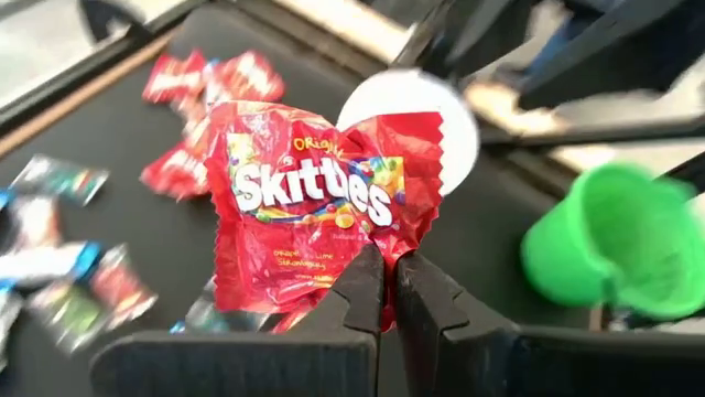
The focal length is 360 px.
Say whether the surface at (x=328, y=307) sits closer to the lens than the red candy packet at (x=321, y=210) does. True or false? True
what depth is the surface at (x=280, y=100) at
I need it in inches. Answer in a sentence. It's 19.8 inches away.
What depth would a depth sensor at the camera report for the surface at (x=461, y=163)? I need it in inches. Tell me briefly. Roughly 15.4 inches from the viewpoint.
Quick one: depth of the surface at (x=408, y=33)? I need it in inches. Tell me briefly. Roughly 26.3 inches from the viewpoint.
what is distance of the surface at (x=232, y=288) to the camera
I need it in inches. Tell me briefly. Estimated at 4.7 inches.
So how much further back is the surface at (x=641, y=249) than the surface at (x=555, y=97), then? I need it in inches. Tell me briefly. Estimated 11.6 inches.
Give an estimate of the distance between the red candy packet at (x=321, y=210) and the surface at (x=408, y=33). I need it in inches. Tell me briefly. About 25.7 inches.
